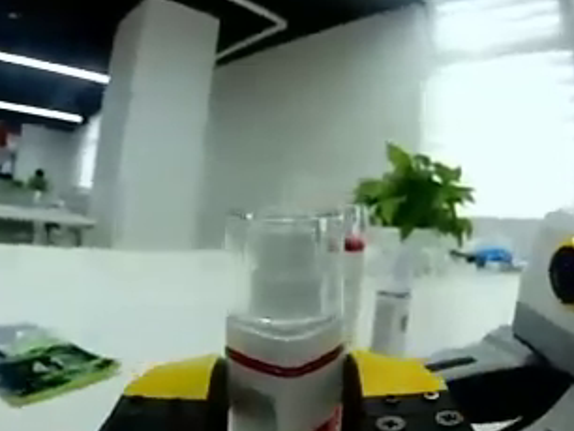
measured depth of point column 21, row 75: 4.247 m
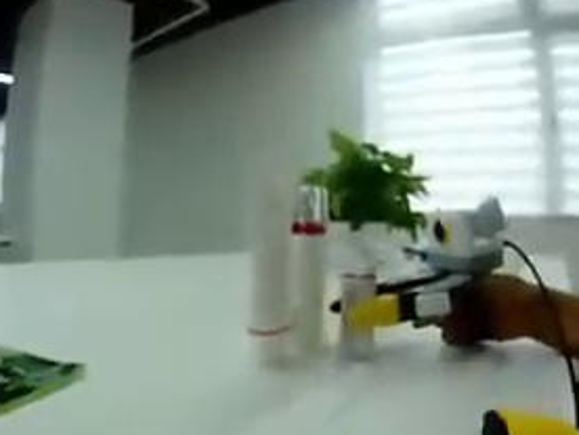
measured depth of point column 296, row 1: 3.008 m
